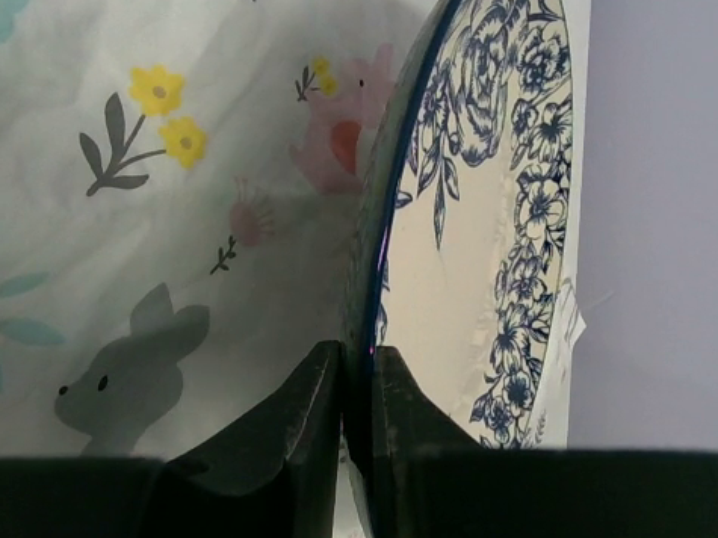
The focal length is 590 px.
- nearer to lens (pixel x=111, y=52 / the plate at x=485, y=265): pixel x=111, y=52
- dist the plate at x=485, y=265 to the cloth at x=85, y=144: 0.160m
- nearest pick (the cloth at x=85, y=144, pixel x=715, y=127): the cloth at x=85, y=144
